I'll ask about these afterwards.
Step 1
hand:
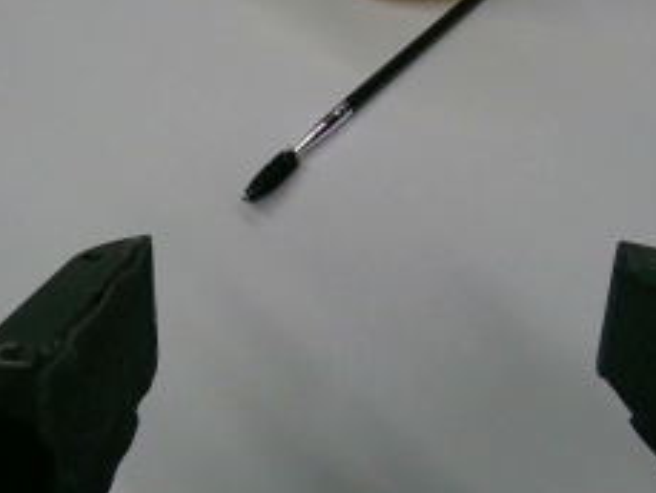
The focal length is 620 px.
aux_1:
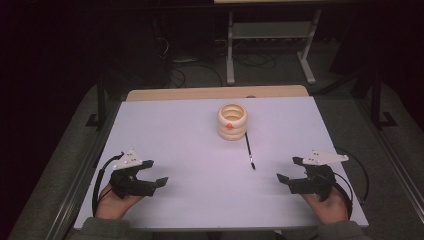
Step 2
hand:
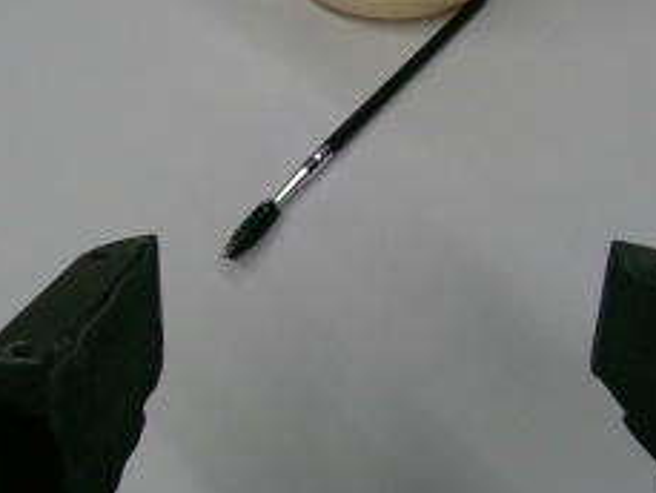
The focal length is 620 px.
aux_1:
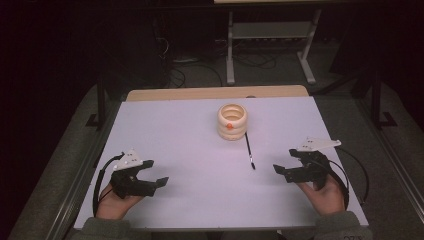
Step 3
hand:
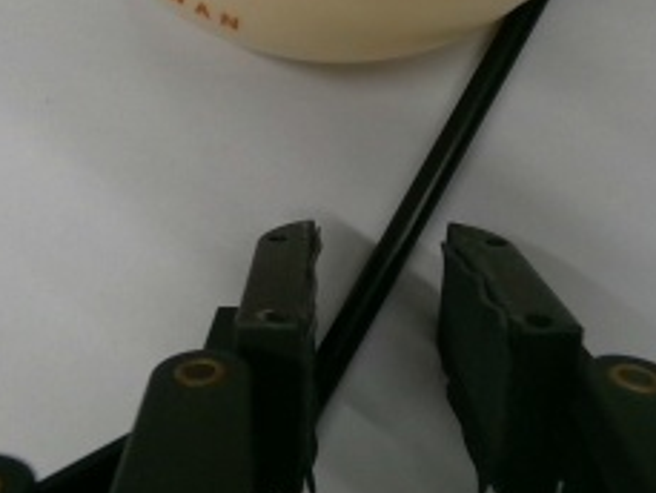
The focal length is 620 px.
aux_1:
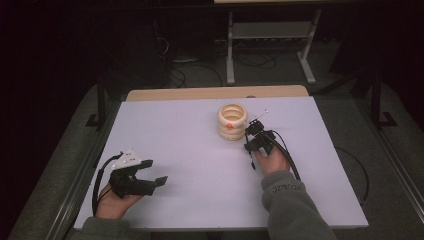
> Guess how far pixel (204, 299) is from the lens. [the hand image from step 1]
18 centimetres
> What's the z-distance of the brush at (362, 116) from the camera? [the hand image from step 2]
23 centimetres
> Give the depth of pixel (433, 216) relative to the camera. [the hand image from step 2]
21 centimetres
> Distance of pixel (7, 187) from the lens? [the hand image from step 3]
11 centimetres
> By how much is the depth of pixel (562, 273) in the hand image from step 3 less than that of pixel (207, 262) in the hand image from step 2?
9 centimetres
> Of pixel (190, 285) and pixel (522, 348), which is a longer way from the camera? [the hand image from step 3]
pixel (190, 285)
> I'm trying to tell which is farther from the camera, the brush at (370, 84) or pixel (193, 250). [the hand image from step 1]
the brush at (370, 84)
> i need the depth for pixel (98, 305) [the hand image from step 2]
8 centimetres
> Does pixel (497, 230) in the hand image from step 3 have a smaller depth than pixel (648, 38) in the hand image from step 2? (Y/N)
Y
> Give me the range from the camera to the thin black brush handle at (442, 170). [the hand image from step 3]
11 centimetres
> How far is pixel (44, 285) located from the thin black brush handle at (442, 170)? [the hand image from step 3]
7 centimetres
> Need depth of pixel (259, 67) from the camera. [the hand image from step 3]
12 centimetres
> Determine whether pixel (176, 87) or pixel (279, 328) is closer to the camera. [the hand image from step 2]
pixel (279, 328)
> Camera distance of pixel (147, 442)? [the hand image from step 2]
17 centimetres
